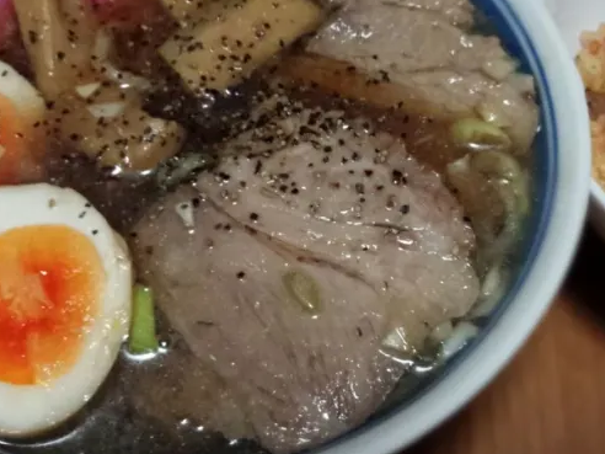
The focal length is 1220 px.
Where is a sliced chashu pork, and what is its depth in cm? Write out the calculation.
Location: (306, 272)
Endpoints: (218, 427), (385, 134)
Apparent span = √((385 − 218)² + (427 − 134)²) = 337 px
Actual span ≈ 7.1 cm
Distance from the camera = focal length × actual span / apparent span = 1220 × 7.1 / 337 = 25.7 cm
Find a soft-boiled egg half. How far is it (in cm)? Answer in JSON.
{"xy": [10, 308], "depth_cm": 24.8}
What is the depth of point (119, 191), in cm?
26.9
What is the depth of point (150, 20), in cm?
29.0
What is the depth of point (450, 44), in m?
0.284
